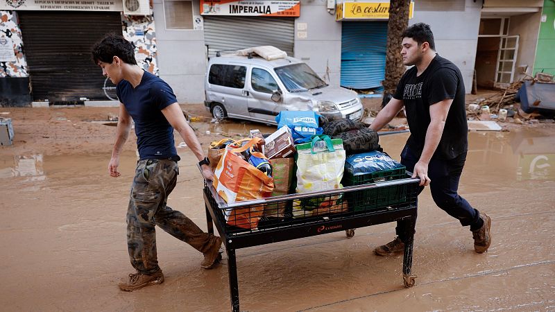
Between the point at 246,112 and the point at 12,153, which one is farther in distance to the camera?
the point at 246,112

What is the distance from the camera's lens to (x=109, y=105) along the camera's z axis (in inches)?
504

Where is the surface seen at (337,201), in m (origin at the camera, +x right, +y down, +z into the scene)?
(0.42, 0.32, 2.74)

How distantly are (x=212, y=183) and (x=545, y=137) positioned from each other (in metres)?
8.55

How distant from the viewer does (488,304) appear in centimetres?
300

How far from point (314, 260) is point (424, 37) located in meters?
2.17

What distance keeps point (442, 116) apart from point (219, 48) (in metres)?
11.2

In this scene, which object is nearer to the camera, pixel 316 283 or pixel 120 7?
pixel 316 283

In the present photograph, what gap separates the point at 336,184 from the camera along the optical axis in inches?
106

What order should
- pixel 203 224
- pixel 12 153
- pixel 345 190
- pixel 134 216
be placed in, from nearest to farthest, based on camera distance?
1. pixel 345 190
2. pixel 134 216
3. pixel 203 224
4. pixel 12 153

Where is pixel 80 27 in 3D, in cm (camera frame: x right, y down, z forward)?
(-612, -401, 1219)

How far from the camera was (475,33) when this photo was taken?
1416 cm

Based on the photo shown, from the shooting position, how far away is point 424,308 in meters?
2.98

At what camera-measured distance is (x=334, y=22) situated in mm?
13383

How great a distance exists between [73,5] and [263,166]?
11942mm

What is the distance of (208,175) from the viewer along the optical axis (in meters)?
2.85

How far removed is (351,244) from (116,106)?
11018mm

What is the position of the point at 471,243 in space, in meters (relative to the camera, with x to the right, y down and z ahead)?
(1.94, 0.88, 3.91)

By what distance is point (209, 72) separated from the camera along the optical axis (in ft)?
33.8

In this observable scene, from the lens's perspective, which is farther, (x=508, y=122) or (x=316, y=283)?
(x=508, y=122)

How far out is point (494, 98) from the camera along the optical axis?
1145cm

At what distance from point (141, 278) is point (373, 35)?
42.6ft

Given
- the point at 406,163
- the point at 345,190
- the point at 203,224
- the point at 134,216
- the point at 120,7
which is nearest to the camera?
the point at 345,190
